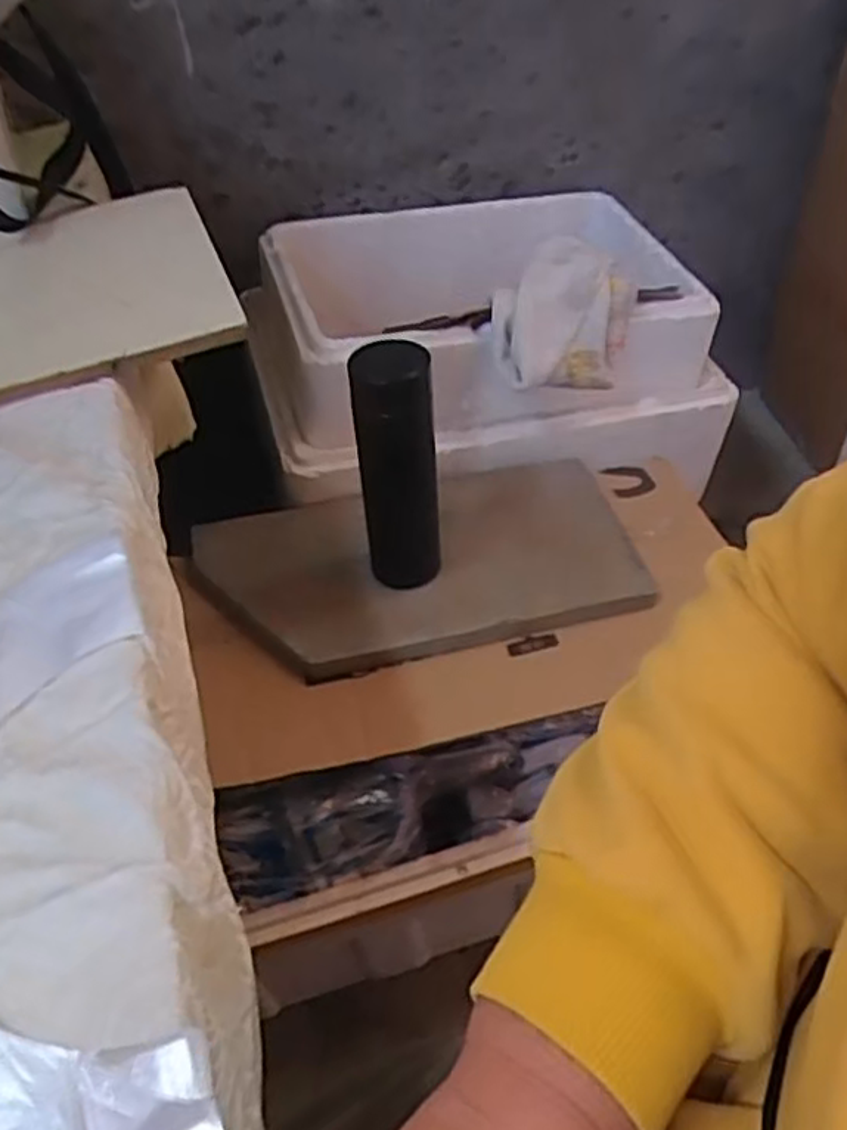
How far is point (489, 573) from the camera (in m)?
0.795
